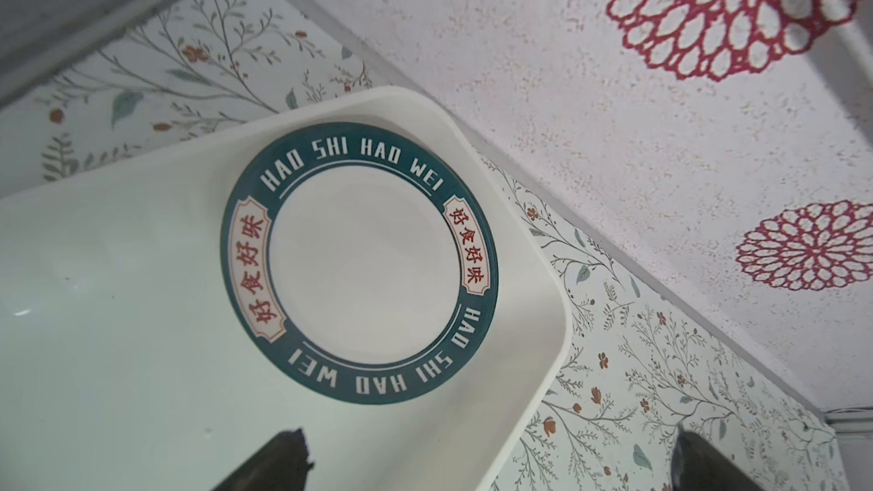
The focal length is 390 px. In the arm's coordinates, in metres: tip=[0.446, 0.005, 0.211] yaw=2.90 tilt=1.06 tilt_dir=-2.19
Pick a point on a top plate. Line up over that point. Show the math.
Top plate: pixel (359, 262)
Where the gripper would land: (305, 455)
Offset right in the picture ≈ 0.005 m
Offset up in the picture ≈ 0.109 m
Picture right, in the arm's axes = (cos(yaw), sin(yaw)) = (cos(2.90), sin(2.90)) = (-0.971, 0.239)
Picture up, in the arm's axes = (-sin(yaw), cos(yaw)) = (-0.239, -0.971)
Move = offset right × picture right + offset up × picture up = 0.005 × (-0.971, 0.239) + 0.109 × (-0.239, -0.971) = (-0.031, -0.105) m
New position = tip + move = (0.446, 0.005) + (-0.031, -0.105) = (0.415, -0.100) m
Distance to move = √((-0.031)² + (-0.105)²) = 0.109 m
Lined up to begin with (within 0.02 m)? 0.109 ≥ 0.02, so no
